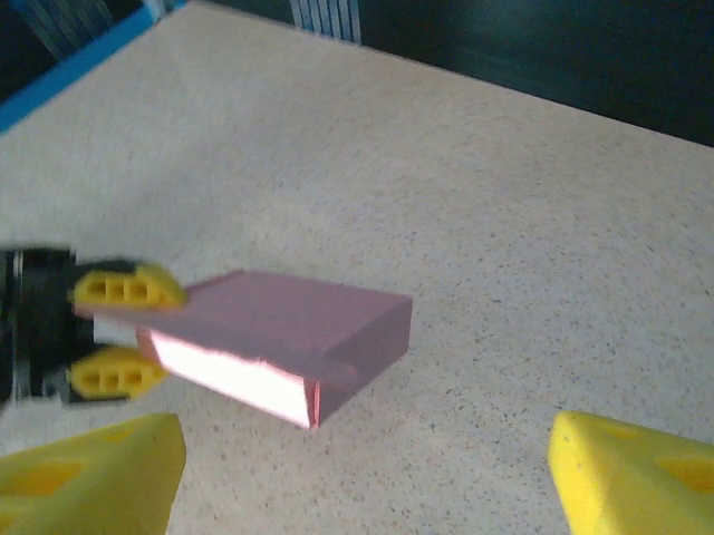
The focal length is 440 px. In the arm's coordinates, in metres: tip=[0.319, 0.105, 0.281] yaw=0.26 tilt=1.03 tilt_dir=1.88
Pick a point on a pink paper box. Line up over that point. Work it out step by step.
Pink paper box: pixel (283, 344)
Spot straight below the gripper: (398, 517)
Offset right in the image ≈ -0.050 m
Offset up in the image ≈ 0.068 m
Image right, in the arm's axes = (cos(yaw), sin(yaw)) = (cos(0.26), sin(0.26)) = (0.966, 0.257)
Image up, in the arm's axes = (-sin(yaw), cos(yaw)) = (-0.257, 0.966)
Move = offset right × image right + offset up × image up = -0.050 × (0.966, 0.257) + 0.068 × (-0.257, 0.966) = (-0.066, 0.053) m
New position = tip + move = (0.319, 0.105) + (-0.066, 0.053) = (0.253, 0.158) m
Distance to move = √((-0.066)² + 0.053²) = 0.085 m
Lined up before moving (within 0.02 m)? 0.085 ≥ 0.02, so no
